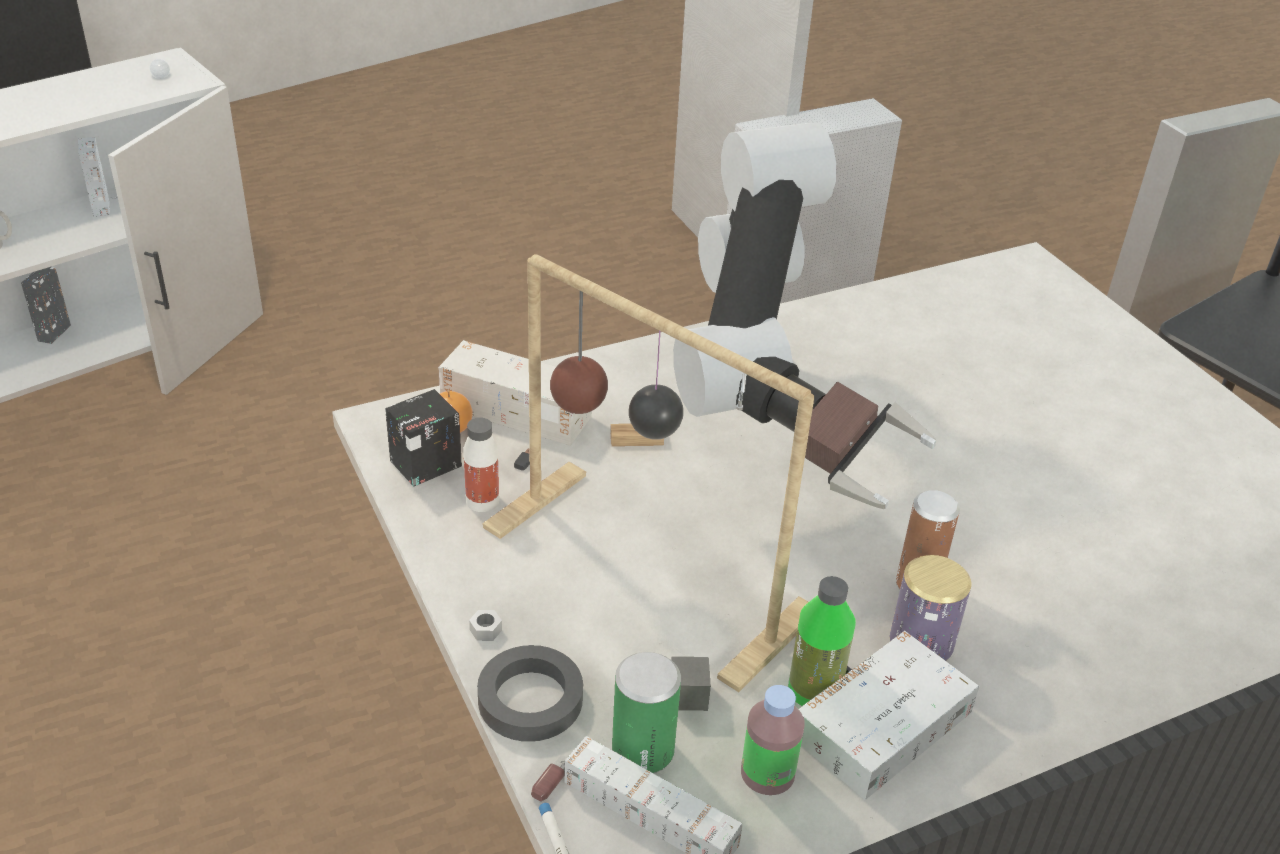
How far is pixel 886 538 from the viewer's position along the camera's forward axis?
5.573 feet

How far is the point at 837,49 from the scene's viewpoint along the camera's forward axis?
16.238ft

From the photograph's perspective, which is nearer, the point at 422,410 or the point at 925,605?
the point at 925,605

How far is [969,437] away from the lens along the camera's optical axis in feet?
6.116

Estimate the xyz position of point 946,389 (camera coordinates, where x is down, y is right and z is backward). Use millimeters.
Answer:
(-54, 442, -1948)

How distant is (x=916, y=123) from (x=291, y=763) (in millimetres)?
3060

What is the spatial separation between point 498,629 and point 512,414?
374 millimetres

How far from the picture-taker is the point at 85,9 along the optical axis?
3965 millimetres

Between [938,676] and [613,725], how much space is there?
36.0cm

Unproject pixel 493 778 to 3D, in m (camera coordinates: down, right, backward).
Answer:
(0.622, -0.259, -2.394)

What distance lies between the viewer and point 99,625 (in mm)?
2633

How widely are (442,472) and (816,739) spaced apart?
618 mm

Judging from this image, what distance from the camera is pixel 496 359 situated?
1842mm

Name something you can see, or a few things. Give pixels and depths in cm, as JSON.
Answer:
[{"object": "nut", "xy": [485, 619], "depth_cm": 155.3}, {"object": "bottle", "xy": [772, 742], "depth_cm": 133.8}]

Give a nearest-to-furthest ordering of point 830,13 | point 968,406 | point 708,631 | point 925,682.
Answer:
point 925,682, point 708,631, point 968,406, point 830,13

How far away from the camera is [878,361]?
6.546 feet

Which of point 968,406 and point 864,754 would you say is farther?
point 968,406

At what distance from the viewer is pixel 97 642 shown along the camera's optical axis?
8.528 feet
